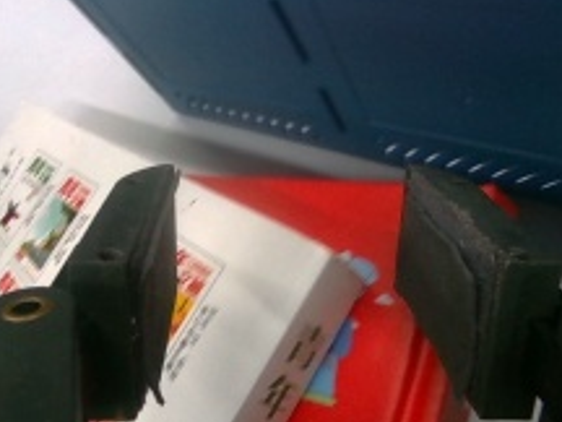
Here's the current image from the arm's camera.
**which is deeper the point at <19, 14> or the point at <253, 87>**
The point at <19, 14>

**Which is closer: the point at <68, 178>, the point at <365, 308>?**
The point at <365, 308>

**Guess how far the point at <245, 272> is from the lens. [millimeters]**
About 128 millimetres

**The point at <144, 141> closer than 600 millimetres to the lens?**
Yes

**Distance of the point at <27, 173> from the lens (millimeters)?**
About 204 millimetres

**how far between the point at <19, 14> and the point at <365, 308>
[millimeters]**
About 294 millimetres

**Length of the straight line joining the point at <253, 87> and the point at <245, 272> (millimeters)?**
About 72 millimetres

